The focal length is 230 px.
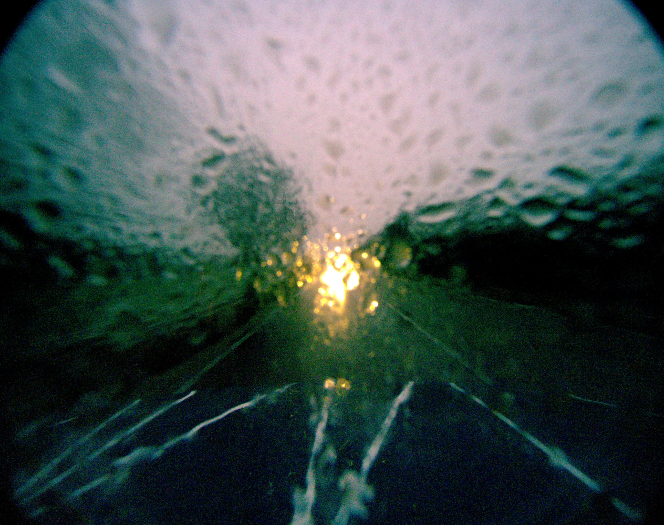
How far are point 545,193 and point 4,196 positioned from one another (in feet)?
83.6

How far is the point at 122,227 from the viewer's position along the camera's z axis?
7.57m

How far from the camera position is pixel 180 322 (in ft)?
46.3

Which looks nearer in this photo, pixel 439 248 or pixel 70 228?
pixel 70 228

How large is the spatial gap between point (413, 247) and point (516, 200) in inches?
509

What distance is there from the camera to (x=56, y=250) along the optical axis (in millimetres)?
5073

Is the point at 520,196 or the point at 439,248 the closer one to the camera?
the point at 520,196

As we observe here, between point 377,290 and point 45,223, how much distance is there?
1233 cm

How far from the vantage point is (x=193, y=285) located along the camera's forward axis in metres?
46.3

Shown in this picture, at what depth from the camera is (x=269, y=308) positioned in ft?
30.6

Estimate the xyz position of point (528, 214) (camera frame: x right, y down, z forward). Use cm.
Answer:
(1555, -399, 1858)

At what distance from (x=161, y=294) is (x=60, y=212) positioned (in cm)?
3219

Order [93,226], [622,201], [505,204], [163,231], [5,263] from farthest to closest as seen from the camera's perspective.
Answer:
[505,204], [622,201], [163,231], [93,226], [5,263]

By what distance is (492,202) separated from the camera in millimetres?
18360

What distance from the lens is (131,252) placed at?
625cm

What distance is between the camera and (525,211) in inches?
713

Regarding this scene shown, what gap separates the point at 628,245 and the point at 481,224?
28.7 feet

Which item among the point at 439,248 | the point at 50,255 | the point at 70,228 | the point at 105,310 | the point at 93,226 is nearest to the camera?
the point at 50,255

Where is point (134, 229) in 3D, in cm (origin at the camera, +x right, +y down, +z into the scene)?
(-694, -125, 813)

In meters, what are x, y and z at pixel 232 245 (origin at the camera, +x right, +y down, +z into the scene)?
(-7.19, -1.41, 16.59)

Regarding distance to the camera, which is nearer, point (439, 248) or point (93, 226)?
point (93, 226)

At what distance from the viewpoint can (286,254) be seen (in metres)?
38.7

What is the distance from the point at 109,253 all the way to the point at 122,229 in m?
2.67
